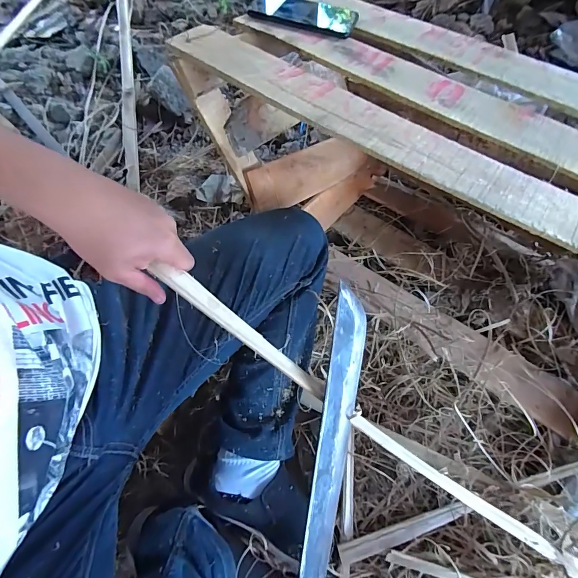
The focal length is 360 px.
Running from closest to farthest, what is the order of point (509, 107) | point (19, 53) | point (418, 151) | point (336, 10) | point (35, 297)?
point (35, 297) < point (418, 151) < point (509, 107) < point (336, 10) < point (19, 53)

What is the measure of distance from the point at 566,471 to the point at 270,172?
2.121 feet

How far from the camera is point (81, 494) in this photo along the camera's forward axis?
0.37 metres

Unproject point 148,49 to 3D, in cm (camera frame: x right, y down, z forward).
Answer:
(-34.1, -59.4, 90.5)

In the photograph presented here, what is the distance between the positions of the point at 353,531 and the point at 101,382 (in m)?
0.41

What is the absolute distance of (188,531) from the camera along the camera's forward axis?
18.97 inches

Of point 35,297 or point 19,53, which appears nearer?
point 35,297

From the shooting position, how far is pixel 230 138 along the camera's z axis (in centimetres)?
54.8

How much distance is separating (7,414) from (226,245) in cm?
29.6

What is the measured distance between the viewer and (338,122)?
406 mm

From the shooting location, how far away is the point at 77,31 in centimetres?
96.0

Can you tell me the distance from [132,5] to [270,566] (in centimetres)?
127.5

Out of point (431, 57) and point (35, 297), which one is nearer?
point (35, 297)

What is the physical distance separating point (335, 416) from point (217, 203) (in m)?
0.56

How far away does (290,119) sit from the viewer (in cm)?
59.1

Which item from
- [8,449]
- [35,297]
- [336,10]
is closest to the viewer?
[8,449]

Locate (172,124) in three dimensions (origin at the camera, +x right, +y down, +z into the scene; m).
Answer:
(-0.262, -0.378, 0.836)

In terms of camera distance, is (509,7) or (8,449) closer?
(8,449)

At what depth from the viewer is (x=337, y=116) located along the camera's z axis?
410mm

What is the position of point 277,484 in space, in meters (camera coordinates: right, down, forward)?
(-0.014, 0.281, 0.519)

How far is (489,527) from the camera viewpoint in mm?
519

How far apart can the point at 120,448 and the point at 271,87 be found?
0.45 m

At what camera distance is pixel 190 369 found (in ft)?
1.53
